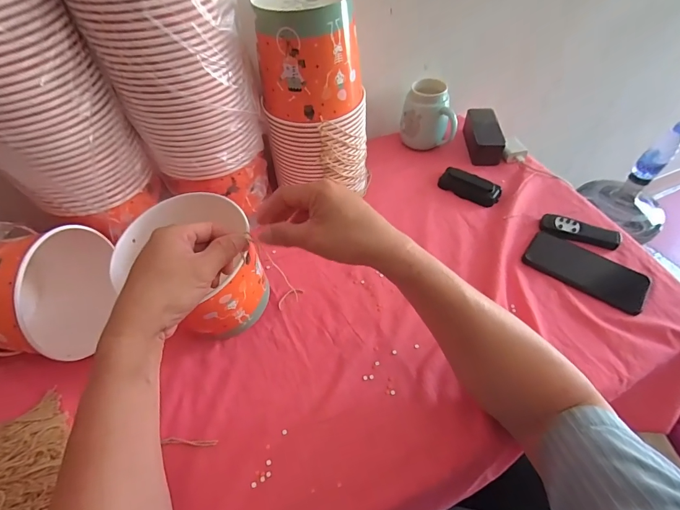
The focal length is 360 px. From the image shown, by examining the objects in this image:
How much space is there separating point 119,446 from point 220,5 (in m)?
0.432

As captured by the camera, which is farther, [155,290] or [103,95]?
[103,95]

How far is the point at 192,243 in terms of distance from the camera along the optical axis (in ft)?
1.135

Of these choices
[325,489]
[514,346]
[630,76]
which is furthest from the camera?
[630,76]

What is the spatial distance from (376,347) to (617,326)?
1.094 feet

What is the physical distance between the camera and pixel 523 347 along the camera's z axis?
0.341 metres

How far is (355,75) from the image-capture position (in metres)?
0.510

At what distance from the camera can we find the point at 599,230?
578 millimetres

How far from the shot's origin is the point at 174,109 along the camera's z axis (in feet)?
1.400

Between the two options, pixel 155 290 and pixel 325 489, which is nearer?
pixel 155 290

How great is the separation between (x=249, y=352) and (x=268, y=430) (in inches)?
4.13

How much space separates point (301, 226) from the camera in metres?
0.347

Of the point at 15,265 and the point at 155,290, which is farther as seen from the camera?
the point at 15,265

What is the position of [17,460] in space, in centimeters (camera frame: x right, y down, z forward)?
(-35.1, 22.4, 37.7)

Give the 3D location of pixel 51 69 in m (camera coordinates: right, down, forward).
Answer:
(-0.292, -0.186, 0.363)

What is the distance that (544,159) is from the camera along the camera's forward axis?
5.633 feet

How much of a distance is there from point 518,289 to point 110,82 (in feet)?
1.956

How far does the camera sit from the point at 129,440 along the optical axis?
28.3 cm

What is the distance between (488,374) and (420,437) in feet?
0.392

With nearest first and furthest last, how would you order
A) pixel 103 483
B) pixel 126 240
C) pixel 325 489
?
pixel 103 483 < pixel 325 489 < pixel 126 240

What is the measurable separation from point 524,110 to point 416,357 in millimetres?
901

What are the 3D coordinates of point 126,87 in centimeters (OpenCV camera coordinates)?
(-24.3, -19.0, 41.0)

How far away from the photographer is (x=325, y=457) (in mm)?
396
